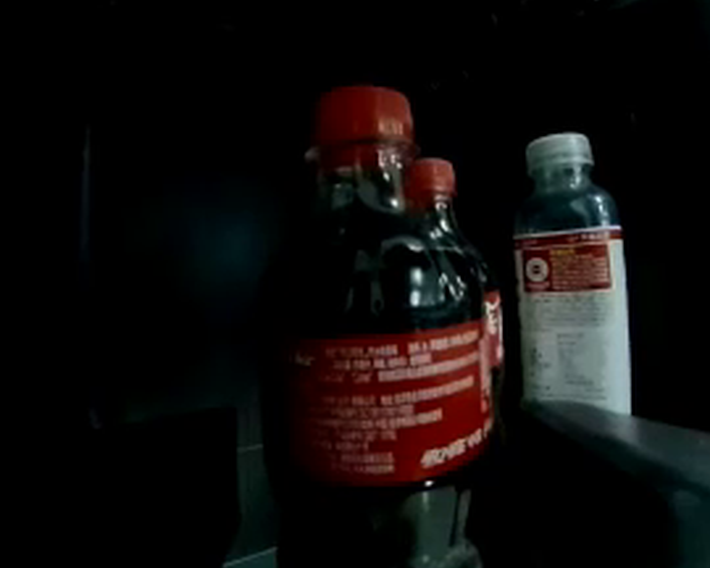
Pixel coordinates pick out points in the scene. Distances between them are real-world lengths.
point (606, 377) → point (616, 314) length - 3.4cm
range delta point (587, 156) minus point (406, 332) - 11.8cm
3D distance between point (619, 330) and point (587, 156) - 10.3cm
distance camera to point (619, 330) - 19.0cm
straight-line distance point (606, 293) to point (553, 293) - 2.8cm
